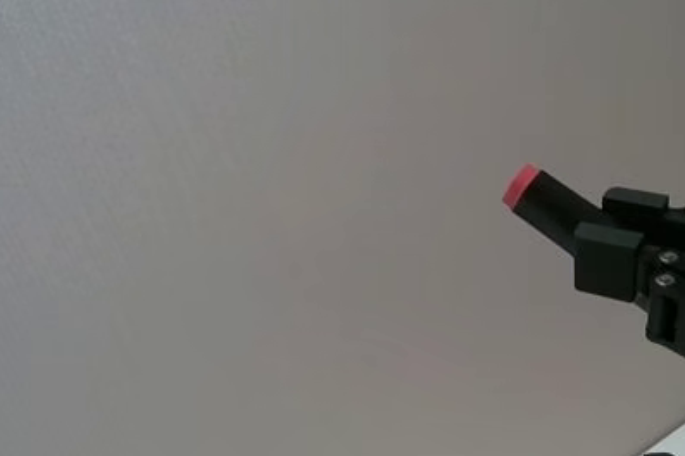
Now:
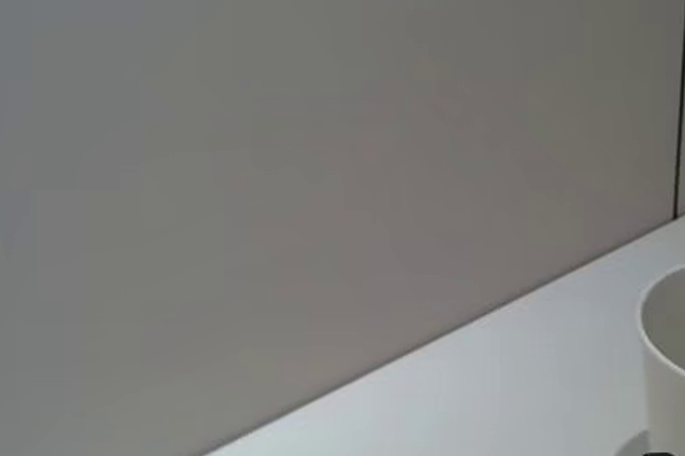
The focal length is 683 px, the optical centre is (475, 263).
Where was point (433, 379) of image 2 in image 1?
out of view
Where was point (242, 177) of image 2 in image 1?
[286, 410]
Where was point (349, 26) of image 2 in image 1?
[376, 244]
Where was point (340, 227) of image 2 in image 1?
[396, 443]
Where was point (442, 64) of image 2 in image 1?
[477, 260]
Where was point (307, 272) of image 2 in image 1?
out of view
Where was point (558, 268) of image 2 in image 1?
[646, 443]
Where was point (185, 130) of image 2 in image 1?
[224, 375]
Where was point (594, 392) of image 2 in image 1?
out of view
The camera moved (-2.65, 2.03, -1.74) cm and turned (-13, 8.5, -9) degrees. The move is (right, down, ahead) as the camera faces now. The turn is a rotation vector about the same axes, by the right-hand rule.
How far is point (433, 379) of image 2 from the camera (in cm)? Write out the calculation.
Same point in image 1: out of view, so can't triangulate
Depth by eye ~ 41.3 cm
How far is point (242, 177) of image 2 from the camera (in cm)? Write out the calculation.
Same point in image 1: (286, 410)
Lens distortion: small
Without the rotation = (286, 410) rotated by (13, -8.5, 9) degrees = (166, 216)
Shift in x = 166 - 242 = -76 px
Pixels from centre = 166 - 475 = -309 px
Depth = (focal length * move right - pixels from centre * move ahead) / shift = (683 * (-2.65) - (-309) * (-1.74)) / (-76) = (-1809.95 - 537.66) / (-76) = -2347.61 / (-76) = 30.9 cm
